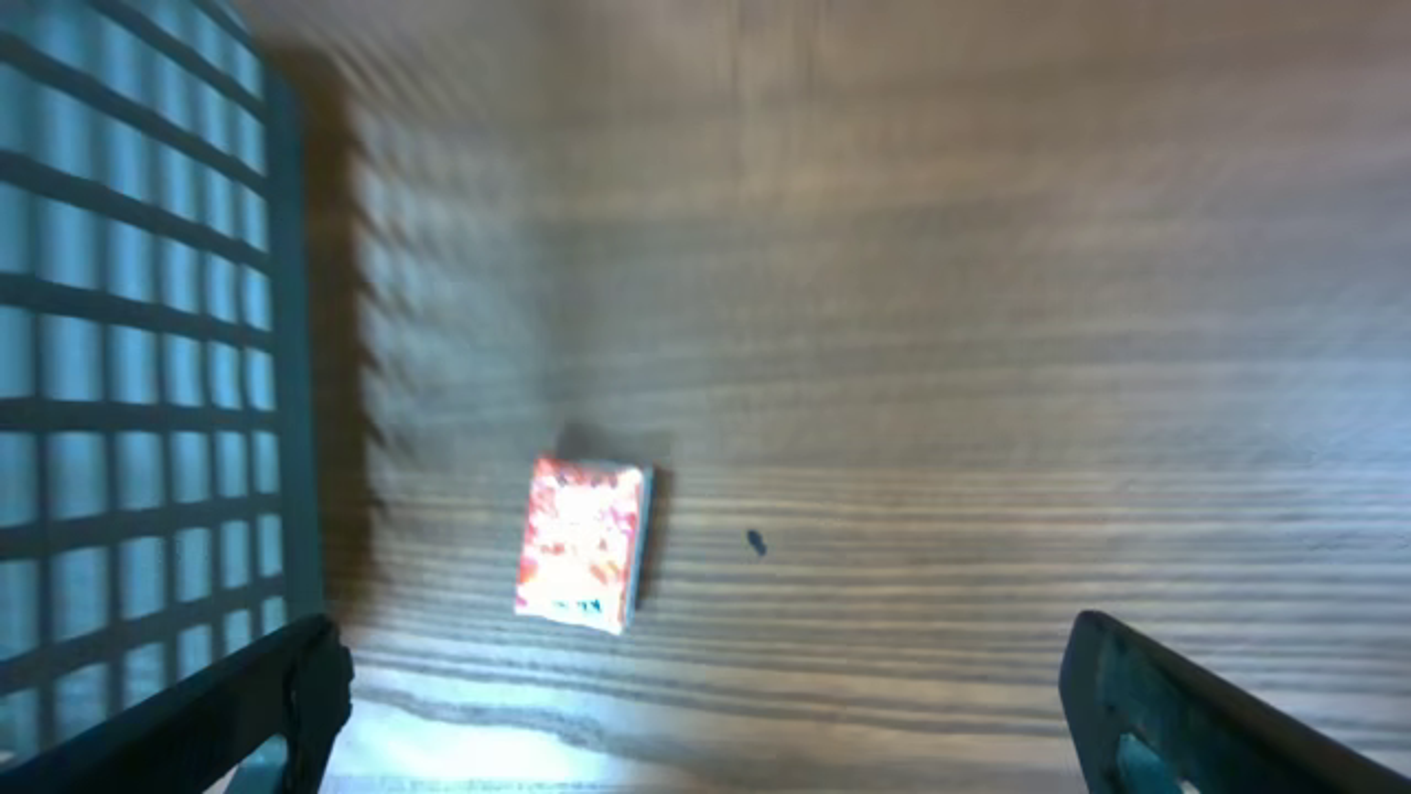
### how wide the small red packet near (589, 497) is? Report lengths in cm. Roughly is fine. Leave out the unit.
5

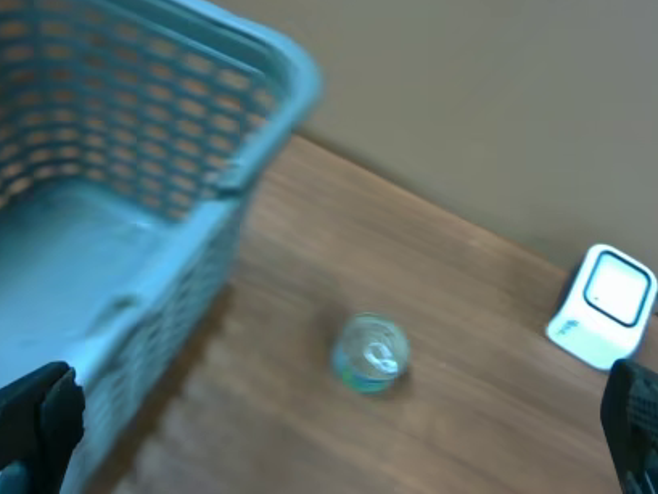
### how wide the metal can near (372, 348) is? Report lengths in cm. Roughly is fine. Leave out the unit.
8

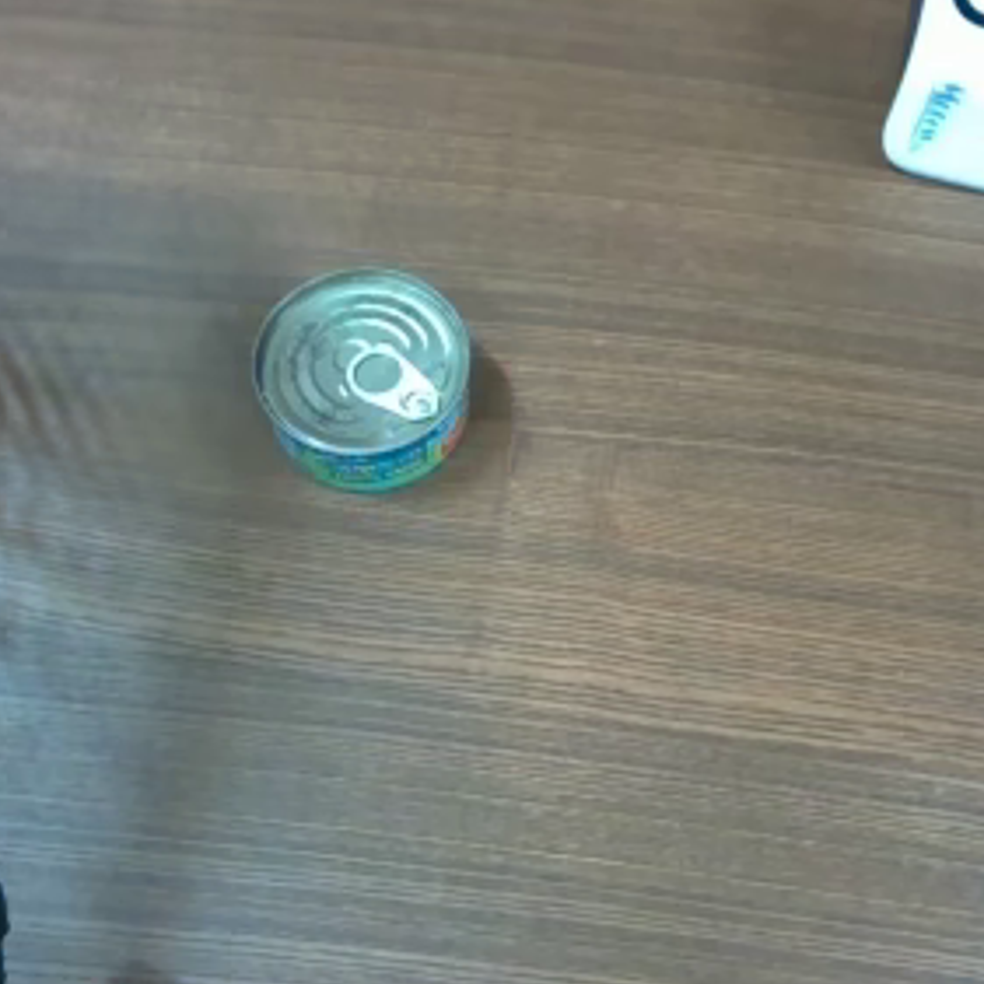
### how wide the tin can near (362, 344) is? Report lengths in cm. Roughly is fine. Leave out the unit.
7

